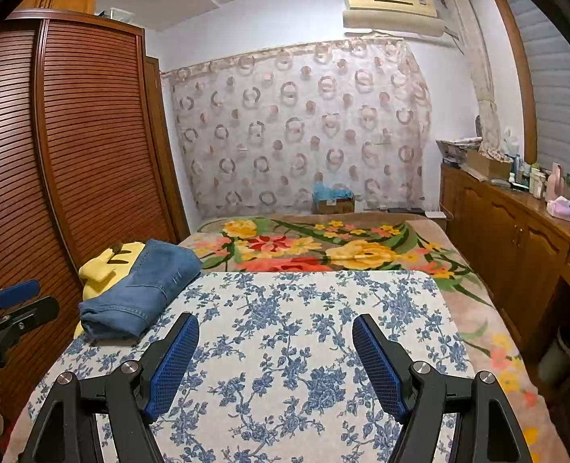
Operator: Need depth of the surface at column 229, row 284 from the camera.
A: 81.5 cm B: 29.9 cm C: 49.3 cm
Robot: C
Operator: Estimate how far from the lens the surface at column 224, row 115 is.
A: 163.8 cm B: 112.1 cm
Robot: A
Operator: Which is at less depth: the surface at column 275, row 200 or the surface at column 77, row 198?
A: the surface at column 275, row 200 B: the surface at column 77, row 198
Robot: B
Operator: Find the distance between the surface at column 446, row 326 and the camera.
A: 30.8 cm B: 142.6 cm C: 66.3 cm D: 306.7 cm
Robot: A
